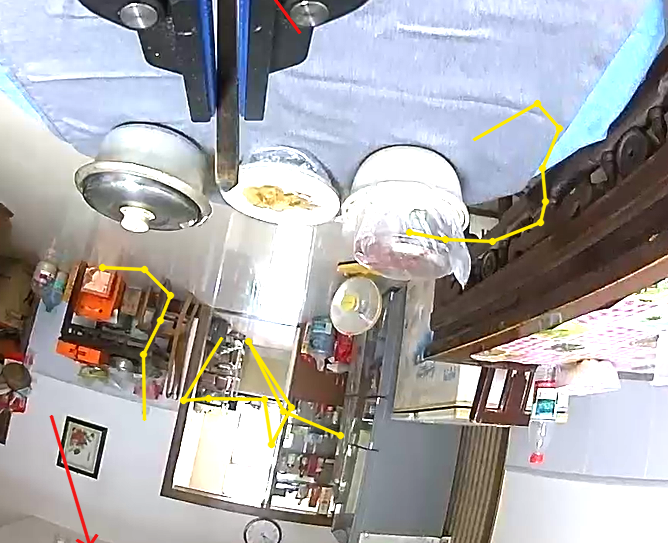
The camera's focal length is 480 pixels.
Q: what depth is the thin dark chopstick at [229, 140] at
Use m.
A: approx. 0.12 m
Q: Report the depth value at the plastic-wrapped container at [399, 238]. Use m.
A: approx. 0.61 m
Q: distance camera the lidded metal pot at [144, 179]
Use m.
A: approx. 0.62 m
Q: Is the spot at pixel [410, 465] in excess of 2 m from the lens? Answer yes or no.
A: yes
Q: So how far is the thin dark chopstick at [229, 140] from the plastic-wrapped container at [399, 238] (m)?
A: approx. 0.51 m
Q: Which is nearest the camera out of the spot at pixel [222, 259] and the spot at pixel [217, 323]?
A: the spot at pixel [222, 259]
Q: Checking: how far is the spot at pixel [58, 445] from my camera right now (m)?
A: approx. 4.20 m
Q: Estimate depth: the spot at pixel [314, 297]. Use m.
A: approx. 3.83 m
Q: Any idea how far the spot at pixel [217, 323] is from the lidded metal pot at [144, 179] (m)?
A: approx. 4.68 m
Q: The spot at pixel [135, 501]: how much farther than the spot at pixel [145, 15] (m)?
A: approx. 4.12 m
